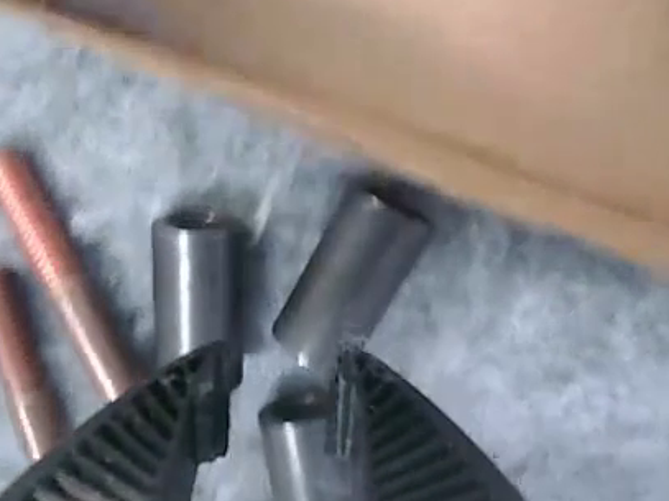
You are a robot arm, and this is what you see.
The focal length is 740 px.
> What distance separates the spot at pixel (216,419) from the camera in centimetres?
11.9 centimeters
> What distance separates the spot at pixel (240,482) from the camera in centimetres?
16.8 centimeters
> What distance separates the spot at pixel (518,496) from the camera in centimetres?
9.5 centimeters
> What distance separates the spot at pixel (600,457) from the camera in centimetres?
16.2 centimeters
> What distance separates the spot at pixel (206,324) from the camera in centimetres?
14.6 centimeters
